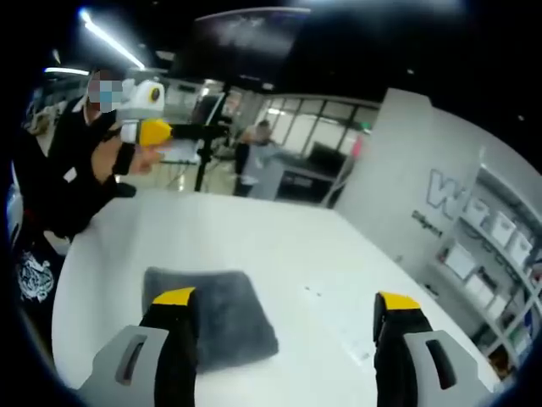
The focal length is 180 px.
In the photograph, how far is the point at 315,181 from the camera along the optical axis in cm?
251.3

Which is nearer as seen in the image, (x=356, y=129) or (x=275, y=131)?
(x=356, y=129)

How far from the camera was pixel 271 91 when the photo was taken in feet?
16.68

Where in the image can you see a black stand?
[203,161]

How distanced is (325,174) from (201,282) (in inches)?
102.16

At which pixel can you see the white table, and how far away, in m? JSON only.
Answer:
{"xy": [322, 254], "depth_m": 0.590}

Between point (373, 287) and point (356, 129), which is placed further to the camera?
point (356, 129)

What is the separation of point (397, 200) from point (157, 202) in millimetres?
2614

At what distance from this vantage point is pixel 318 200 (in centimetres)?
275.1

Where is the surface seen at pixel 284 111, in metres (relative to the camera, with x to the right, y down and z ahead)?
(0.047, -3.052, 4.914)

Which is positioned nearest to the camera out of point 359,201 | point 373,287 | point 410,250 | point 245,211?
point 373,287

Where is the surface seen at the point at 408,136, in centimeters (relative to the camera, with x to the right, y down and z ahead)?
(179.8, -106.8, 193.3)

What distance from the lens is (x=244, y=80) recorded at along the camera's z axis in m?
0.45

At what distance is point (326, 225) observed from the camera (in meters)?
0.83

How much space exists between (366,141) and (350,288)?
2.61 m

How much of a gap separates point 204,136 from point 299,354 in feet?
1.35

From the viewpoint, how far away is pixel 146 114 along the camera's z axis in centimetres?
17.5

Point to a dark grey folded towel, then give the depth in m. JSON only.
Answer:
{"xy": [212, 318], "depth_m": 0.204}

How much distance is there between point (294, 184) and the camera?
2.37 metres

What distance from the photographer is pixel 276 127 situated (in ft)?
16.86
